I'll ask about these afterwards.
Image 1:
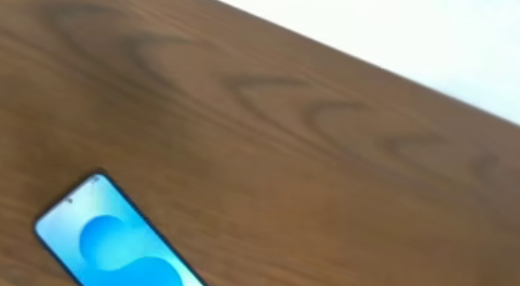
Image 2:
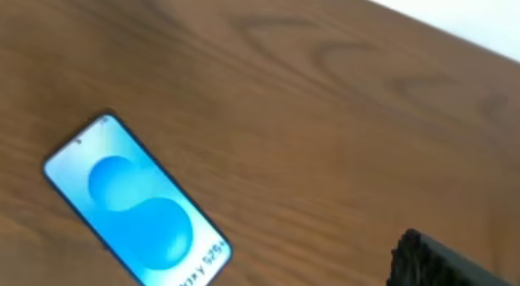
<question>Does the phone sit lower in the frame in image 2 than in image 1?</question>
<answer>no</answer>
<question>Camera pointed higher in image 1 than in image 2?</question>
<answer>yes</answer>
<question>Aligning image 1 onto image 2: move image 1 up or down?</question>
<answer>up</answer>
